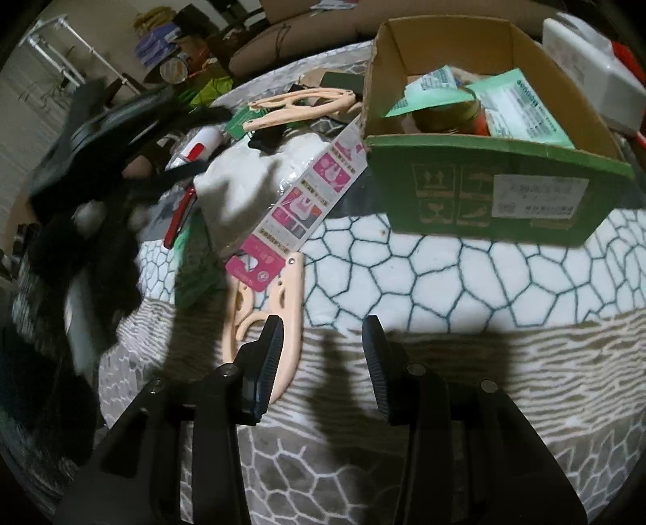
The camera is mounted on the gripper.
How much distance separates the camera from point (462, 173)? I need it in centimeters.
10 centimeters

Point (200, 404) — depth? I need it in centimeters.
6 centimeters

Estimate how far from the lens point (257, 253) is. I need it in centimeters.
19 centimeters

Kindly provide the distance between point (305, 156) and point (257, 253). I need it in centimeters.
10 centimeters

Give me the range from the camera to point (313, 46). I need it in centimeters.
69 centimeters

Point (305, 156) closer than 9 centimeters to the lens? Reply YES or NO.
NO

